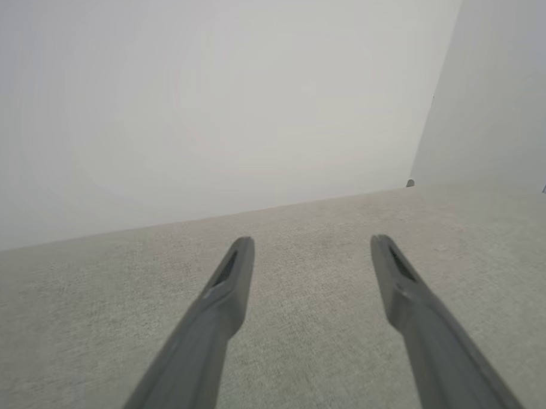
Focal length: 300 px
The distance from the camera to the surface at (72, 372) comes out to 18.5 cm.
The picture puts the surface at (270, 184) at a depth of 55.1 cm.
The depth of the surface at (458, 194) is 42.9 cm.
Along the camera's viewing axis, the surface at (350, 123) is 56.2 cm out.
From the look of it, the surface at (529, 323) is 20.5 cm from the camera.
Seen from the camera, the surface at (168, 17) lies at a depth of 37.1 cm.
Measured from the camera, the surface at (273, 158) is 53.1 cm away.
